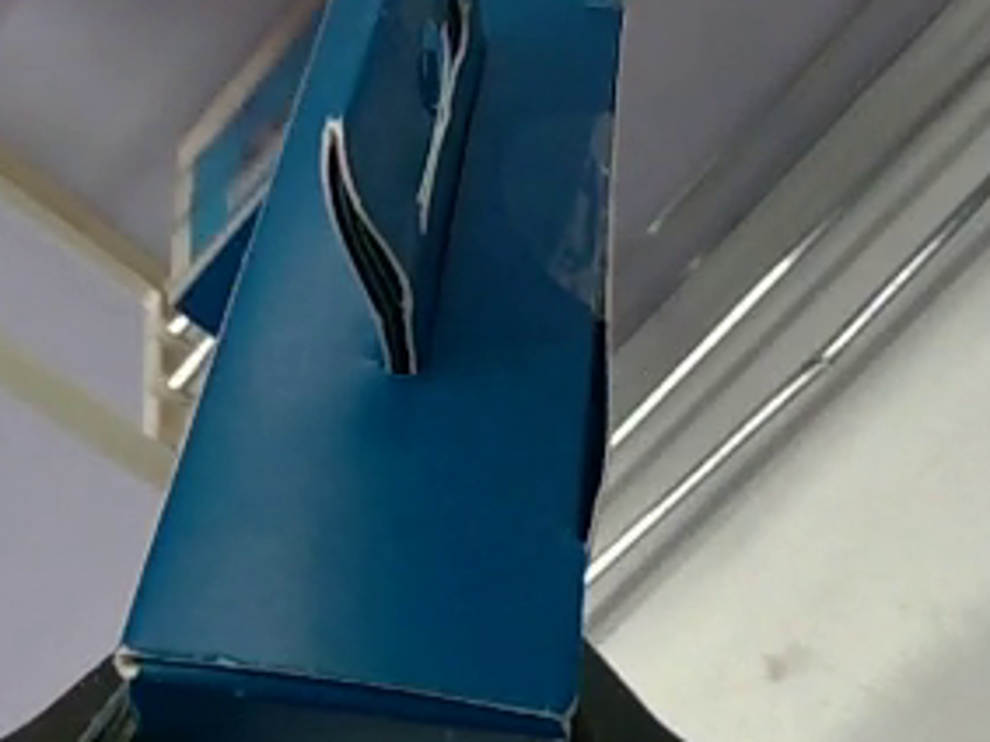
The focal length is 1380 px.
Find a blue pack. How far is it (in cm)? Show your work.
Position in the image: (348, 652)
Edges: (168, 500), (582, 588)
Apparent span = sqrt((582 - 168)^2 + (588 - 500)^2) = 423 px
Actual span: about 3.3 cm
Depth = focal length * actual span / apparent span = 1380 * 3.3 / 423 = 10.8 cm
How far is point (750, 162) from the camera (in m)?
0.66
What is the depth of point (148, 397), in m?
0.56
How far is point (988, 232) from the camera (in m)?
0.52
